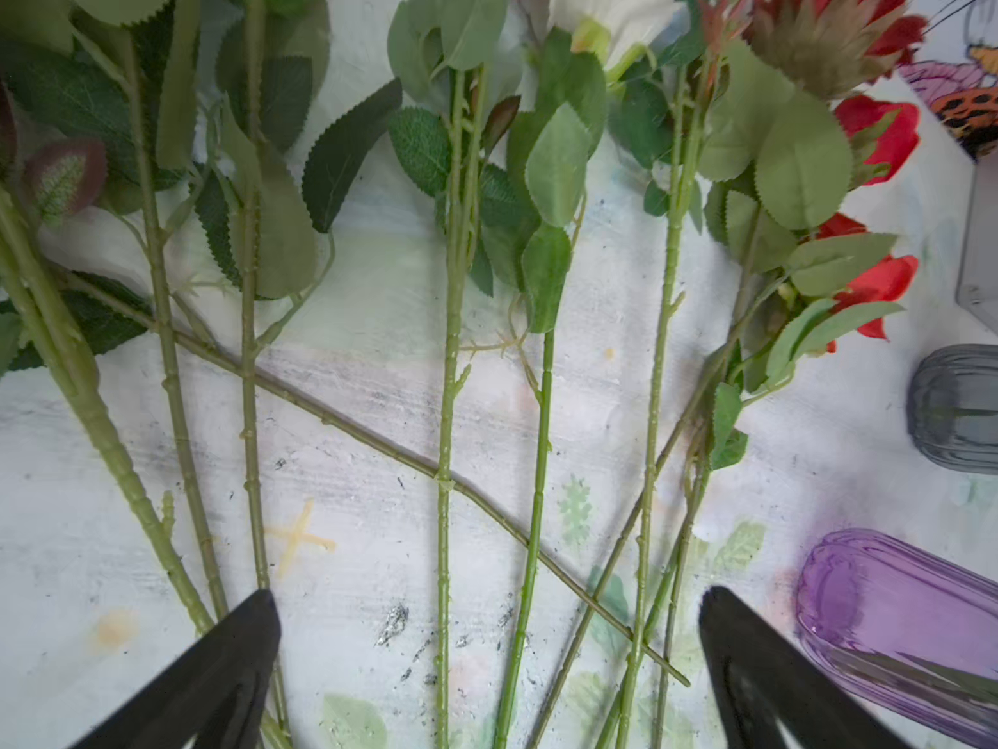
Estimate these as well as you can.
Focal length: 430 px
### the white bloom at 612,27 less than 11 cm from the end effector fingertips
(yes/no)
No.

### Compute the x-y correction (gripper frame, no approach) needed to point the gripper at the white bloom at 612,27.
Go 5.2 cm to the right and 12.9 cm up.

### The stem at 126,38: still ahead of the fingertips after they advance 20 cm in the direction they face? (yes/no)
No.

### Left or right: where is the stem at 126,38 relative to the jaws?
Easy: left.

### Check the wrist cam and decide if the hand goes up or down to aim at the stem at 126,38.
It's up.

